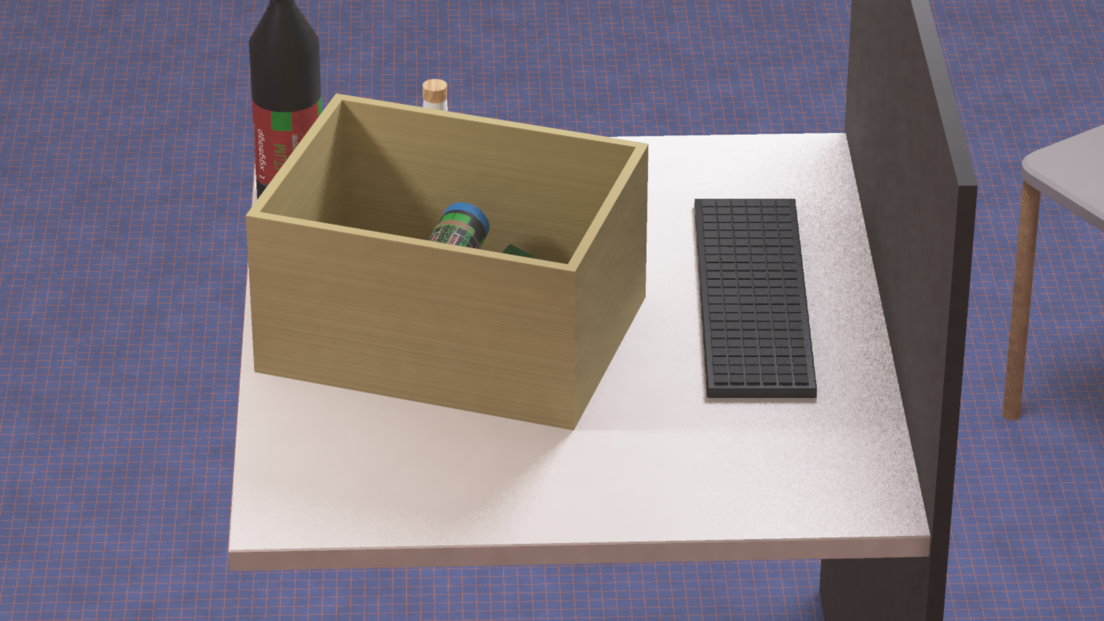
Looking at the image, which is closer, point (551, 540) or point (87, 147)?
point (551, 540)

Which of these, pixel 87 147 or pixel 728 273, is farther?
pixel 87 147

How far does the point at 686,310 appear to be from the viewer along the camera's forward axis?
4.30 m

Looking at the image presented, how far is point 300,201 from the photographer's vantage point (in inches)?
165.54

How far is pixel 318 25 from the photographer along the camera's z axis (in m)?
6.53

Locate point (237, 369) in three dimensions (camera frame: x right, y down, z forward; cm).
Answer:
(-50.0, 9.4, 557.6)

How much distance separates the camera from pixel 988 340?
564.8cm

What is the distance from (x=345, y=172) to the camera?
14.269 ft

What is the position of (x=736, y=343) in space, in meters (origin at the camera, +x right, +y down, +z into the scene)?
(0.221, 0.040, 4.208)

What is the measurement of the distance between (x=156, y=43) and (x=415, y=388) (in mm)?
2485

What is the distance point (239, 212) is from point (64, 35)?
72.6 centimetres

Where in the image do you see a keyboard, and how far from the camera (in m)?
(753, 299), 4.295 m

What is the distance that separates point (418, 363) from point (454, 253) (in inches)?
6.64

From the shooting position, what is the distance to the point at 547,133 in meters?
4.23

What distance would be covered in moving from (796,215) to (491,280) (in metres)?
0.60

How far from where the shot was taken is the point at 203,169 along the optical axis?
19.990 ft

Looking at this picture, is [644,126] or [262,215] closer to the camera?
[262,215]

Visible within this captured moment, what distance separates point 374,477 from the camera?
13.149ft
